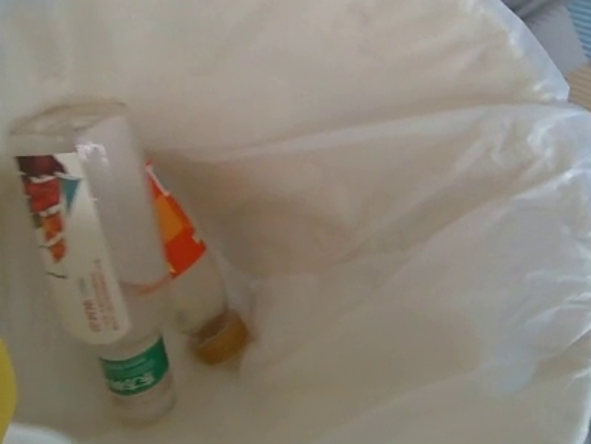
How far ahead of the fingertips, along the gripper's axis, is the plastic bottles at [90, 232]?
about 8.1 inches
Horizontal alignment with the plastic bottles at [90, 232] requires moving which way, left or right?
left
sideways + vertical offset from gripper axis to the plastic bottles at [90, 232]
left by 4.7 inches and down by 4.6 inches
